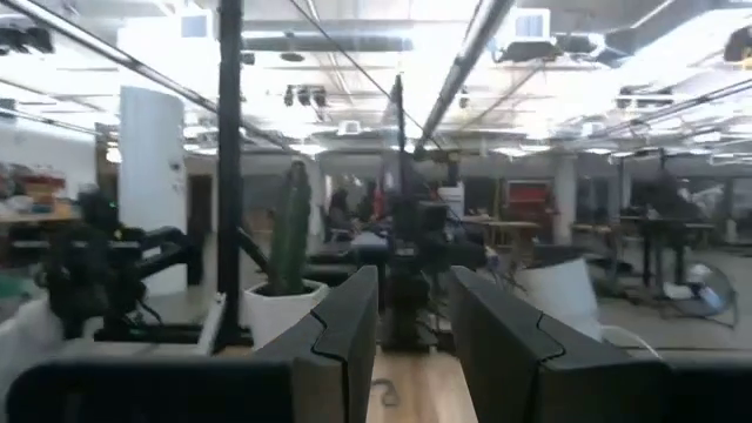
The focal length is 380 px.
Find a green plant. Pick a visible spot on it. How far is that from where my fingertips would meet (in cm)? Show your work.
Where the fingertips would meet: at (414, 278), depth ≈ 10.9 cm
Green plant: at (294, 206), depth ≈ 66.0 cm
Ahead = object depth − fingertip depth = 66.0 − 10.9 = 55.1 cm
Right of the fingertips ≈ -15.3 cm
Down from the fingertips ≈ -3.1 cm
Straight-line distance = √(ahead² + right² + down²) = √(55.1² + (-15.3)² + (-3.1)²) = 57.3 cm
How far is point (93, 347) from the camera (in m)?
0.74
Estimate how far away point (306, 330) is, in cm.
6.7
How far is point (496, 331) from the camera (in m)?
0.07
